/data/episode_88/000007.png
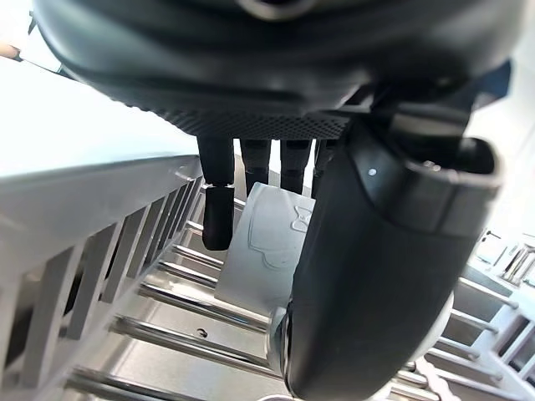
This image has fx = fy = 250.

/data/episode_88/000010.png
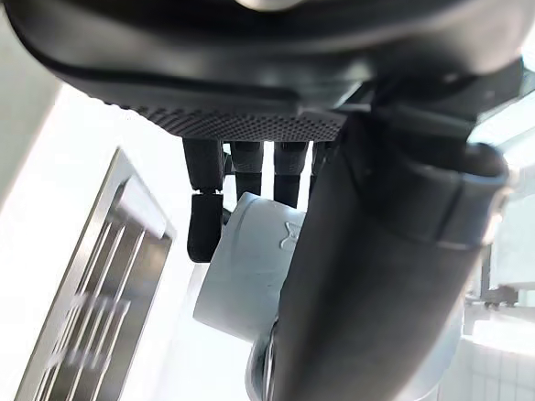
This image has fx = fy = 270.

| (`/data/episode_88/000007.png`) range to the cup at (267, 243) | 4.2 inches |
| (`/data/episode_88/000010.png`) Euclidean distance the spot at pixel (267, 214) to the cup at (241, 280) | 1.3 inches |
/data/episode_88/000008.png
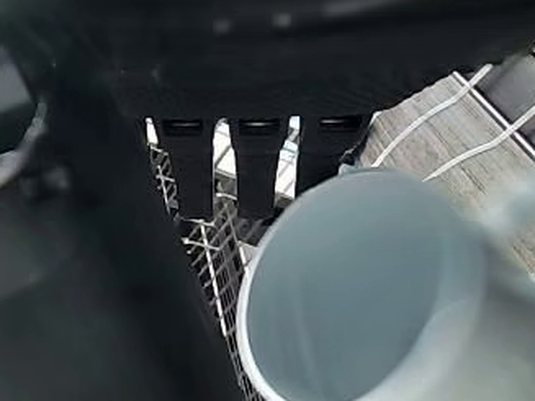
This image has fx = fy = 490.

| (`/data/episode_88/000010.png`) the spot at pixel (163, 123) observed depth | 3.1 inches |
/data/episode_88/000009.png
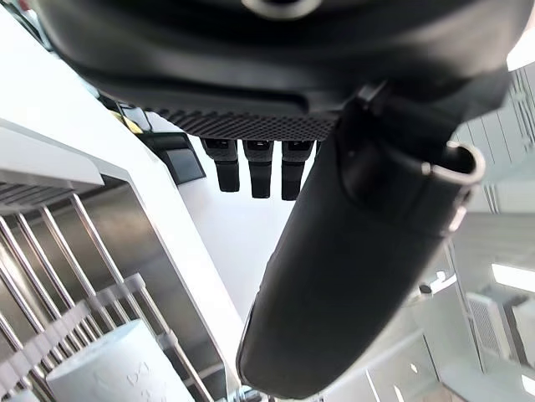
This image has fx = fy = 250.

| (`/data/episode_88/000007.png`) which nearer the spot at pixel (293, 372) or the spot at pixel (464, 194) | The spot at pixel (464, 194) |
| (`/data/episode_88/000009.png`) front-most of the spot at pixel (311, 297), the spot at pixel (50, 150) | The spot at pixel (311, 297) |
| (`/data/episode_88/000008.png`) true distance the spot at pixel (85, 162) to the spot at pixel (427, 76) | 1.8 inches |
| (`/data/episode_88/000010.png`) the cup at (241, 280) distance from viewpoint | 4.2 inches |
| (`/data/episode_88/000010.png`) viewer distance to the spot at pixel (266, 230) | 4.7 inches |
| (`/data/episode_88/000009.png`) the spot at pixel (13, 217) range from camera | 9.4 inches |
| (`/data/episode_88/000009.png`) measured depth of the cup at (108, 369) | 7.8 inches |
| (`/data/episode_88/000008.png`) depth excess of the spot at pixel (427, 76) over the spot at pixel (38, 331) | 1.0 inches |
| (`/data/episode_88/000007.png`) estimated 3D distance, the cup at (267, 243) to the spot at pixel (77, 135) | 2.9 inches |
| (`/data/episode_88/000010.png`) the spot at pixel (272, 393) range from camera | 3.0 inches |
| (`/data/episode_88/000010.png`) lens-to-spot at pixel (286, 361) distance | 2.7 inches |
